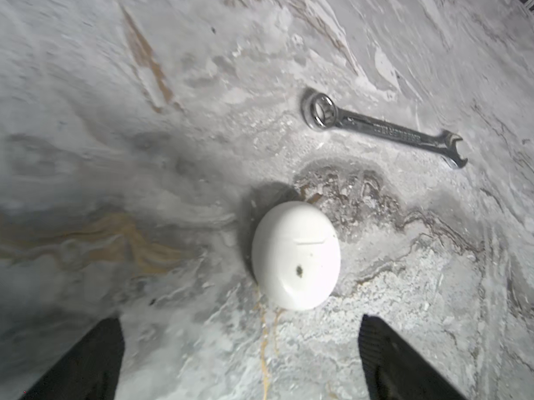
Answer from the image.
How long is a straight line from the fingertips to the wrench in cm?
Approximately 13.7 cm.
